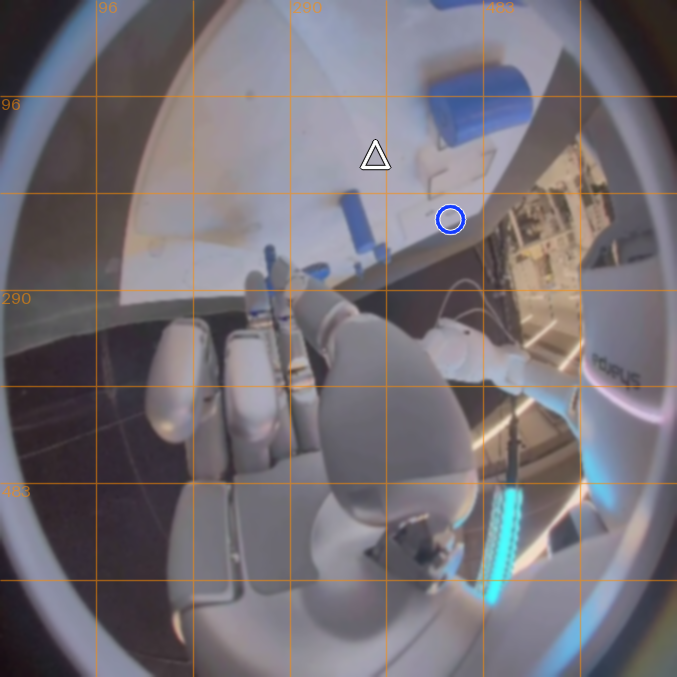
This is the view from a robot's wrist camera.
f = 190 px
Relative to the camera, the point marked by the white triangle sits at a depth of 0.109 m.
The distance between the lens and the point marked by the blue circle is 0.260 m.
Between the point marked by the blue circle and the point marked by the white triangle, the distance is 0.233 m.
